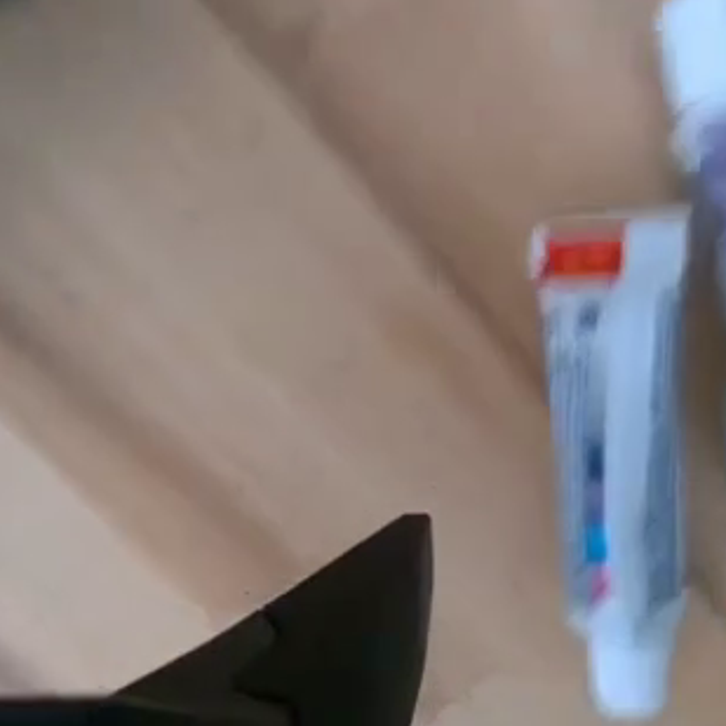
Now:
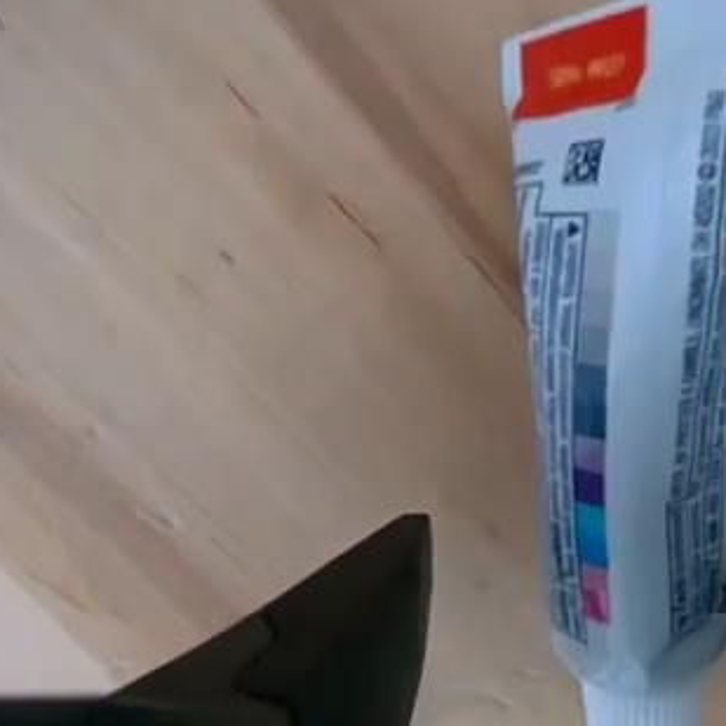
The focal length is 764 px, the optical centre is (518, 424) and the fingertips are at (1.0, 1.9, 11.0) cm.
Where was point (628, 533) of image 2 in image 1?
[620, 543]
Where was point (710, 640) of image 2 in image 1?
[675, 613]
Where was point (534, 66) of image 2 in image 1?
[553, 254]
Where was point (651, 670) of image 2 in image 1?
[637, 633]
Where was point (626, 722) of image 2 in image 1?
[620, 668]
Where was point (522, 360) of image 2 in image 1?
[547, 433]
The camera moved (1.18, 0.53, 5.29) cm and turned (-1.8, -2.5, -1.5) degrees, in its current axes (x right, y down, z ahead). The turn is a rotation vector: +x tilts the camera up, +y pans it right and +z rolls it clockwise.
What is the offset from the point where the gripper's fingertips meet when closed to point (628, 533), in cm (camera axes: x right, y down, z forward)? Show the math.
Same point in image 1: (620, 543)
Lens distortion: small
Corrected for the turn = (620, 543) rotated by (1.8, 2.5, 1.5) degrees = (651, 522)
Shift in x = 651 - 628 = 23 px
Pixels from centre = 651 - 518 = 133 px
Depth = (focal length * move right - pixels from centre * move ahead) / shift = (764 * 1.18 - 133 * 5.29) / 23 = (901.52 - 703.57) / 23 = 197.95 / 23 = 8.6 cm
Right of the camera = (x - centre x) * depth / focal length = (628 - 518) * 8.6 / 764 = 1.2 cm
Down from the camera = (y - centre y) * depth / focal length = (533 - 424) * 8.6 / 764 = 1.2 cm
Offset = (right, down, depth) - fingertips = (1.2, 1.2, 8.6) - (1.0, 1.9, 11.0) = (0.2, -0.7, -2.4) cm
Between the fingers? maybe
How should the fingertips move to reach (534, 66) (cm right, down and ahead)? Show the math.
Same point in image 1: (553, 254)
Lens distortion: small
Corrected for the turn = (553, 254) rotated by (1.8, 2.5, 1.5) degrees = (592, 229)
Shift in y = 229 - 66 = 163 px
Pixels from centre = 229 - 424 = -195 px
Depth = (focal length * move down - pixels from centre * move ahead) / shift = (764 * 0.53 - (-195) * 5.29) / 163 = (404.92 - (-1031.55)) / 163 = 1436.47 / 163 = 8.8 cm
Right of the camera = (x - centre x) * depth / focal length = (534 - 518) * 8.8 / 764 = 0.2 cm
Down from the camera = (y - centre y) * depth / focal length = (66 - 424) * 8.8 / 764 = -4.1 cm
Offset = (right, down, depth) - fingertips = (0.2, -4.1, 8.8) - (1.0, 1.9, 11.0) = (-0.8, -6.0, -2.2) cm
Between the fingers? no
